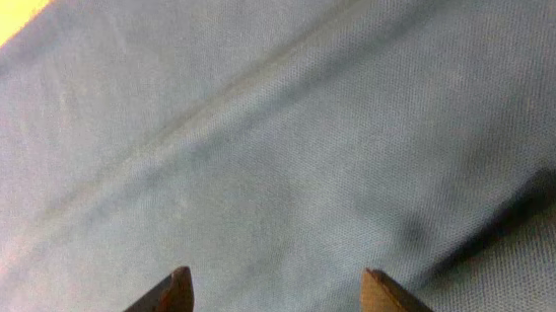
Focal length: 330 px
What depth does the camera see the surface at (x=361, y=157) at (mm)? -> 137 mm
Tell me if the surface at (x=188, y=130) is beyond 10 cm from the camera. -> Yes
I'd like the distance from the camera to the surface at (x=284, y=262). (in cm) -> 15.1 cm
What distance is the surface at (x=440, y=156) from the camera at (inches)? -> 5.0 in
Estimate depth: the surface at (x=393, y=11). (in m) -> 0.131 m
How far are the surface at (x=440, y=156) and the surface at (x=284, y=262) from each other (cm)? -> 8.2 cm
